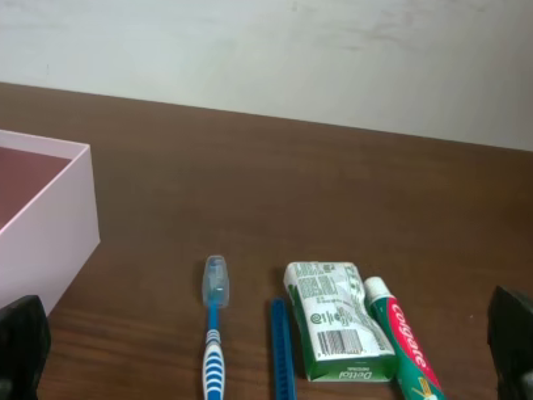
Input: How far from the tips of my gripper is the toothpaste tube at (417, 378) in cm?
Output: 21.0 centimeters.
Input: How far from the tips of my gripper is the blue comb at (279, 327) in cm?
Output: 21.0 centimeters.
Input: How far from the tips of my gripper is the toothbrush at (216, 280) in cm?
Output: 21.7 centimeters.
